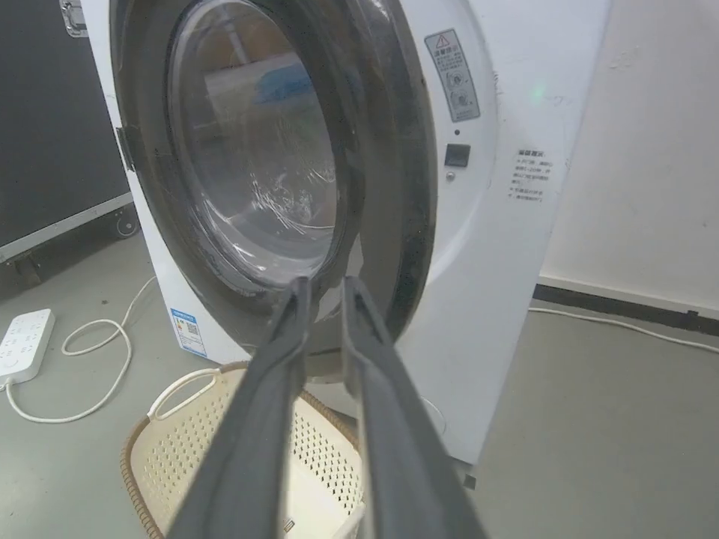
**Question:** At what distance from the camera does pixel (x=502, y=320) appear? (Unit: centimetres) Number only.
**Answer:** 43.1

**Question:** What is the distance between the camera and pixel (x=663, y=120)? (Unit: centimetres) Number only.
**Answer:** 72.5

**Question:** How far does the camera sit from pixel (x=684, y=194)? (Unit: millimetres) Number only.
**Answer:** 766

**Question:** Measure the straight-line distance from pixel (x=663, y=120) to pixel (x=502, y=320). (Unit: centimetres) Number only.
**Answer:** 60.9

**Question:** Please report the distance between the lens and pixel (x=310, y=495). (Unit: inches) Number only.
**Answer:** 21.4

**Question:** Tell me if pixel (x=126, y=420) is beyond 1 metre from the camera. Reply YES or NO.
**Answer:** NO

